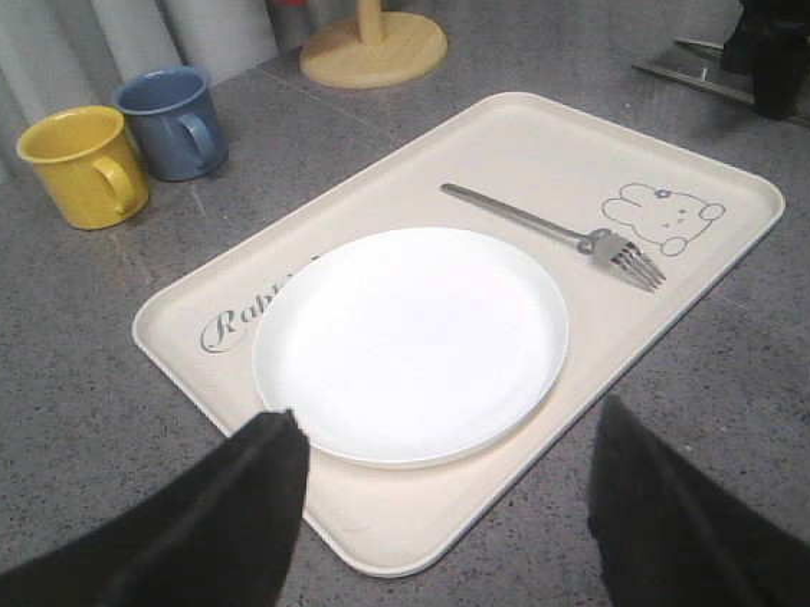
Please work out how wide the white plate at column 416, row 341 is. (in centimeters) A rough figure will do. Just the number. 18
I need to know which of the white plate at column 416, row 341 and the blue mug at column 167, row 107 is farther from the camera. blue mug
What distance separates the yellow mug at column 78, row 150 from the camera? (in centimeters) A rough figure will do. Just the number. 55
